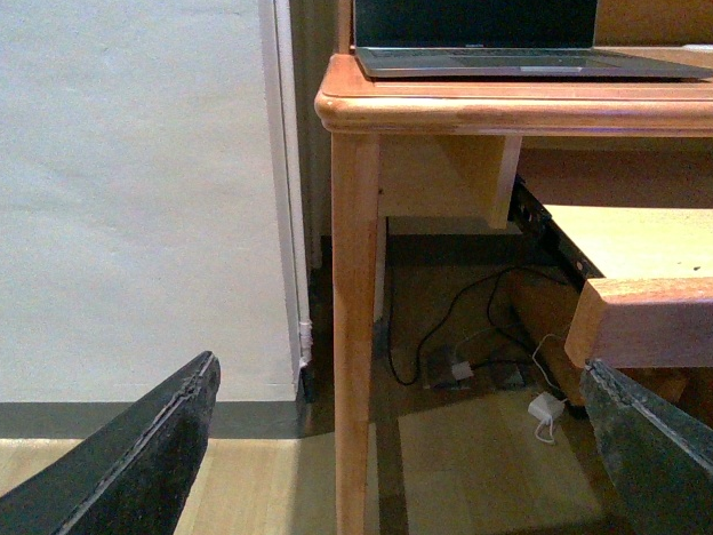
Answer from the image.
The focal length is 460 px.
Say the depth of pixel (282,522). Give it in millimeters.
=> It's 799 mm away.
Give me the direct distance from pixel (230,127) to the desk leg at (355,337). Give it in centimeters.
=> Roughly 36.9 cm.
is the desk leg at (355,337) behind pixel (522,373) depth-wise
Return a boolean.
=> False
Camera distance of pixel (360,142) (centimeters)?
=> Somewhere near 34.5 cm.
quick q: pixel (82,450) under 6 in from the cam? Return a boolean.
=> True
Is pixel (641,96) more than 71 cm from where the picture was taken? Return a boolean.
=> False
